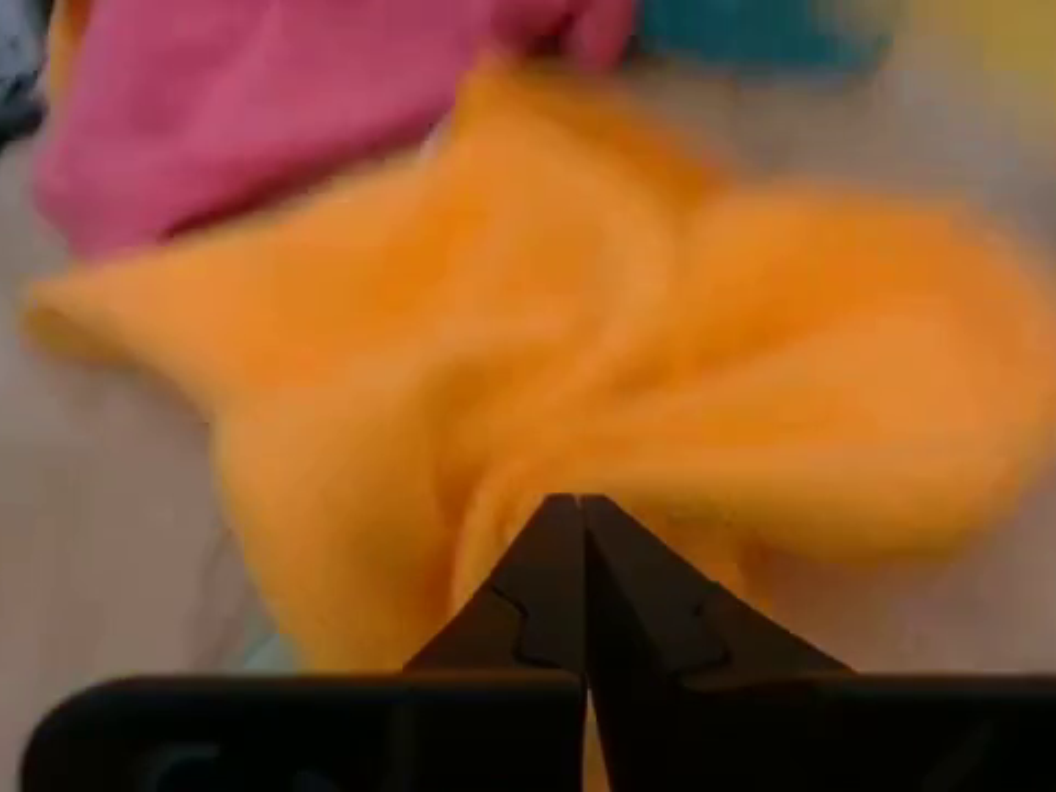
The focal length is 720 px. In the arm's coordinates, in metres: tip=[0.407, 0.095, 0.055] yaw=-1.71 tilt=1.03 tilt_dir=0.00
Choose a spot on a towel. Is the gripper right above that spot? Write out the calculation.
Towel: pixel (225, 97)
Spot straight below the gripper: (629, 640)
Gap right in the picture ≈ -0.138 m
Gap up in the picture ≈ 0.213 m
Picture right, in the arm's axes = (cos(yaw), sin(yaw)) = (cos(-1.71), sin(-1.71)) = (-0.139, -0.990)
Picture up, in the arm's axes = (-sin(yaw), cos(yaw)) = (0.990, -0.139)
Move = gap right × picture right + gap up × picture up = -0.138 × (-0.139, -0.990) + 0.213 × (0.990, -0.139) = (0.230, 0.107) m
Target = tip + move = (0.407, 0.095) + (0.230, 0.107) = (0.637, 0.202) m
Length of the move = √(0.230² + 0.107²) = 0.254 m
Lined up (within 0.02 m)? 0.254 ≥ 0.02, so no
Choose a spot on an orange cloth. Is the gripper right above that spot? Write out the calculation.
Orange cloth: pixel (542, 315)
Spot straight below the gripper: (629, 640)
Gap right in the picture ≈ -0.013 m
Gap up in the picture ≈ 0.068 m
Picture right, in the arm's axes = (cos(yaw), sin(yaw)) = (cos(-1.71), sin(-1.71)) = (-0.139, -0.990)
Picture up, in the arm's axes = (-sin(yaw), cos(yaw)) = (0.990, -0.139)
Move = gap right × picture right + gap up × picture up = -0.013 × (-0.139, -0.990) + 0.068 × (0.990, -0.139) = (0.069, 0.003) m
Target = tip + move = (0.407, 0.095) + (0.069, 0.003) = (0.476, 0.098) m
Length of the move = √(0.069² + 0.003²) = 0.069 m
Lined up (within 0.02 m)? 0.069 ≥ 0.02, so no
